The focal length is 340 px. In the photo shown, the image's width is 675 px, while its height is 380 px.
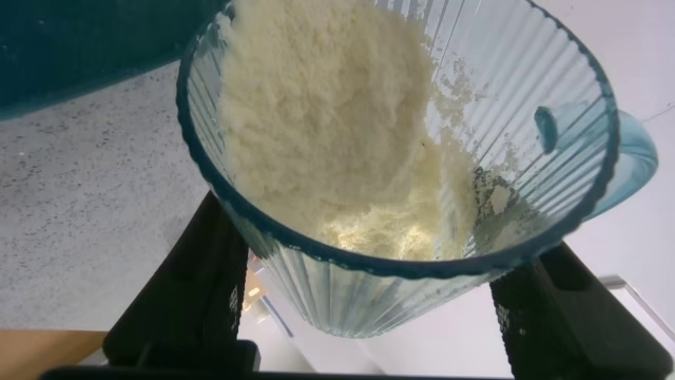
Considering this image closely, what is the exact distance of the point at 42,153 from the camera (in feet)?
0.753

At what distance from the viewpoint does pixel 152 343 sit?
0.212ft

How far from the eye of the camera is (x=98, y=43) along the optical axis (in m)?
0.118

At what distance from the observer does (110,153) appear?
10.69 inches

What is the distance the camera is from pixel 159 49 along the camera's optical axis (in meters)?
0.127

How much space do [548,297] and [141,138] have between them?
0.301 metres

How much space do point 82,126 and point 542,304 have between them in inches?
10.98

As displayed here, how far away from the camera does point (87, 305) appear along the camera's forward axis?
1.655 ft

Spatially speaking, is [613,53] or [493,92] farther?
[613,53]

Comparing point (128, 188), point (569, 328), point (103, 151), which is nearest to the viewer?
point (569, 328)

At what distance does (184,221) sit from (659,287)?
2.049 ft

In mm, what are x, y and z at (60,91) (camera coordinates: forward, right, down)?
(112, -91, -34)

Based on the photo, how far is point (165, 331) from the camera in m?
0.067

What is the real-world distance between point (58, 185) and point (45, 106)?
0.197m

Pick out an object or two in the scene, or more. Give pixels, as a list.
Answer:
- side handle [633,148]
- cup [423,285]

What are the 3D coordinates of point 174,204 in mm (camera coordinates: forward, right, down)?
(419, -197, 13)

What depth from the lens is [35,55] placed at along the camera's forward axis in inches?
4.34

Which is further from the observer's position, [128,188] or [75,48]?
[128,188]
